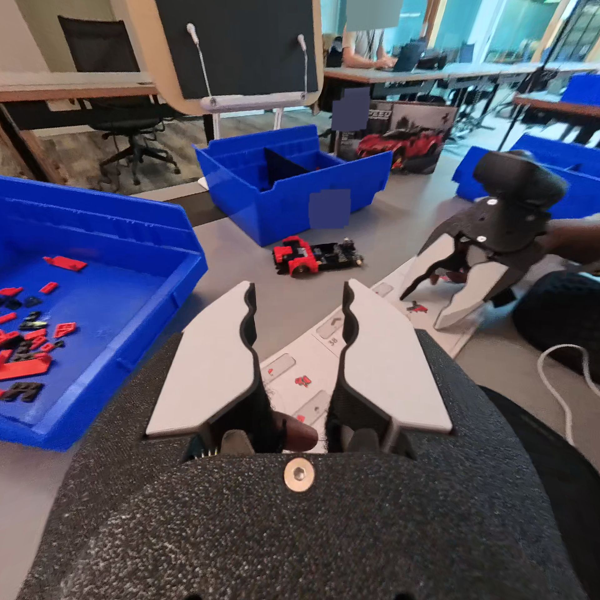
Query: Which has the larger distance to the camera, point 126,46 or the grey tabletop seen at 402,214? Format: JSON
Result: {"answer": "point 126,46"}
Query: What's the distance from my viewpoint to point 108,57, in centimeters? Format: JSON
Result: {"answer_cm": 198.6}
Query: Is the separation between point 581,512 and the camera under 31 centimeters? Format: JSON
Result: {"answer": true}
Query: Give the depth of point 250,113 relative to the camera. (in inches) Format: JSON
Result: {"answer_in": 177.0}
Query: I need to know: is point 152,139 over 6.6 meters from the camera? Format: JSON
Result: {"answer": false}
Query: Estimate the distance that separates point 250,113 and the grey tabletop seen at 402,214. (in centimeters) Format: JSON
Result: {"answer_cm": 520.5}
